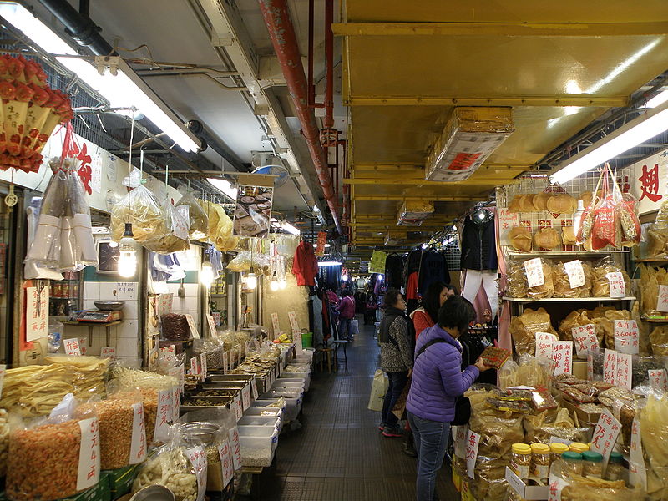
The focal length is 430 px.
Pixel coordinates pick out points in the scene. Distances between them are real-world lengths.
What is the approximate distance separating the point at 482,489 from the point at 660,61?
3223mm

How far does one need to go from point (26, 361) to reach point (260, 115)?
277cm

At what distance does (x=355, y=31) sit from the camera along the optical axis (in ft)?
7.06

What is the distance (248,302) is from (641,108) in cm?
835

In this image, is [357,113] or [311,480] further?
[311,480]

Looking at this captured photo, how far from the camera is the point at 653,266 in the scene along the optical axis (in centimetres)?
492

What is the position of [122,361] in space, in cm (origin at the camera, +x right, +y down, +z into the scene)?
(-213, 112, 438)

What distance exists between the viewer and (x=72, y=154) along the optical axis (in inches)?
148

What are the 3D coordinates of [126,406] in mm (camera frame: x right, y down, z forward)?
(-1384, 1038, 2896)

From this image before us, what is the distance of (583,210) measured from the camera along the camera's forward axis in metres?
4.96

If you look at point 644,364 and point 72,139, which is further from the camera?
point 644,364

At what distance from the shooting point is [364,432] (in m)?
6.77

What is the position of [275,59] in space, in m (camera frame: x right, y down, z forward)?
(-0.49, -1.60, 3.64)

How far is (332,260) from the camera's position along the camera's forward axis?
57.0ft

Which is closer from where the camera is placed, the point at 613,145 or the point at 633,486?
the point at 633,486

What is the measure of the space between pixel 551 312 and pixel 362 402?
4.27m

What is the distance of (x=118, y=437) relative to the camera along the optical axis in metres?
2.80

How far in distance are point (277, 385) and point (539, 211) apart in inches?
193

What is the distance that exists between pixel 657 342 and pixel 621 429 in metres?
2.37

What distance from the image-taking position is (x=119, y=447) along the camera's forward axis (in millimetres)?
2797

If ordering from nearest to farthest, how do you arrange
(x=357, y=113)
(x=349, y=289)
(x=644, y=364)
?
(x=357, y=113) → (x=644, y=364) → (x=349, y=289)

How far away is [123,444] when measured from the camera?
9.27 ft

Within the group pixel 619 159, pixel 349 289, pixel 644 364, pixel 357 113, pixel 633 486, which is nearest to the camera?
pixel 633 486
